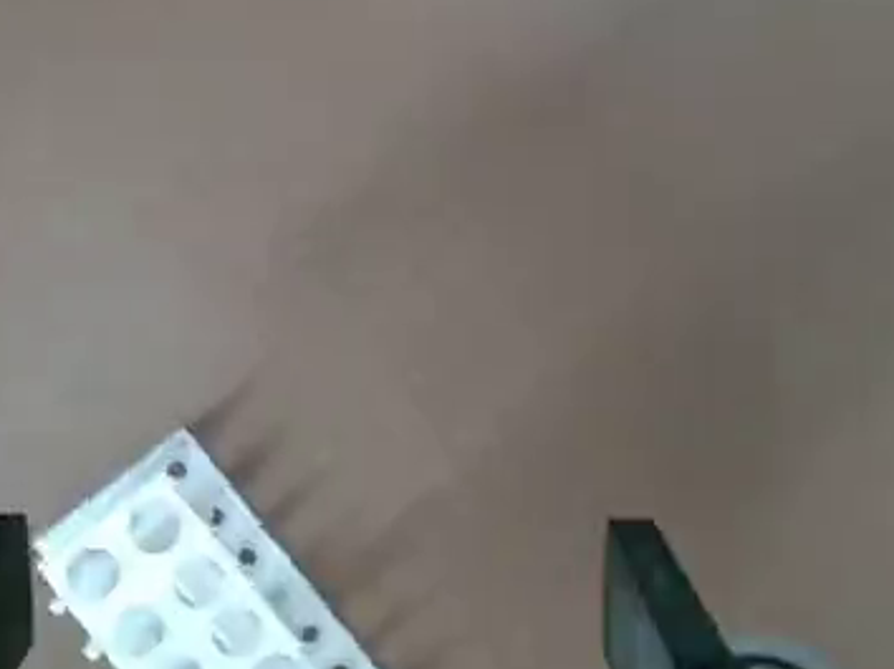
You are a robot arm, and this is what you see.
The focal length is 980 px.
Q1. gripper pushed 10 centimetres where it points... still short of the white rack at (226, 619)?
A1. Yes

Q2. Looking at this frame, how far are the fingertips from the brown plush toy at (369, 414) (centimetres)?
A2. No brown plush toy visible

